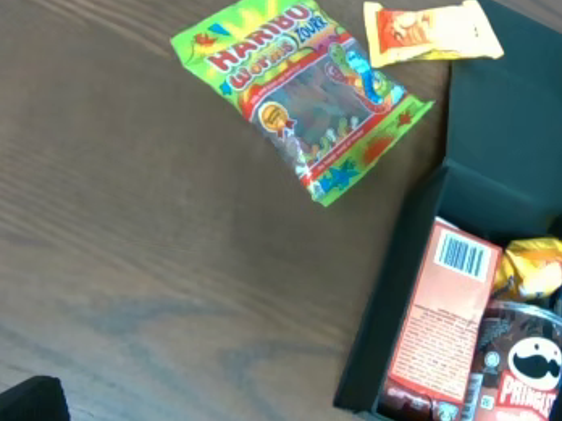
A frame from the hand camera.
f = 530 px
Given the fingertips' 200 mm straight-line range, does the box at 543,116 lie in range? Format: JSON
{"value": false}
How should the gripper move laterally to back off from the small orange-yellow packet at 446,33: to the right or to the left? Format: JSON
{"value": "left"}
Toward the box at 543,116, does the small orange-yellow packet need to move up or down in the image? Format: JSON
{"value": "down"}
